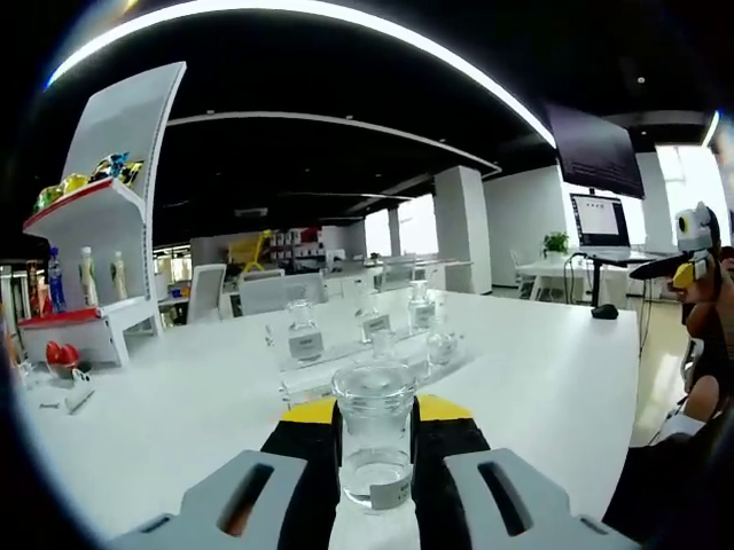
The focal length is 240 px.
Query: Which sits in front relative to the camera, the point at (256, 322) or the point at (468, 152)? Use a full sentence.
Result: Measured from the camera, the closer of the point at (256, 322) and the point at (468, 152) is the point at (256, 322).
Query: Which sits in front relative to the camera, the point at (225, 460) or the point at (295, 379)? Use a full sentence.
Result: Measured from the camera, the closer of the point at (225, 460) and the point at (295, 379) is the point at (225, 460).
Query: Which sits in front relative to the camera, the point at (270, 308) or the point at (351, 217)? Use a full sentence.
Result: Measured from the camera, the closer of the point at (270, 308) and the point at (351, 217) is the point at (270, 308).
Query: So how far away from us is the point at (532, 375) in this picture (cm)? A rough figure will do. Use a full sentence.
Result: Measured from the camera, the point at (532, 375) is 32 cm away.
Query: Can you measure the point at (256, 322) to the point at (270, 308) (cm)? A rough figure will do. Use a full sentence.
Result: A string stretched from the point at (256, 322) to the point at (270, 308) would measure 24 cm.
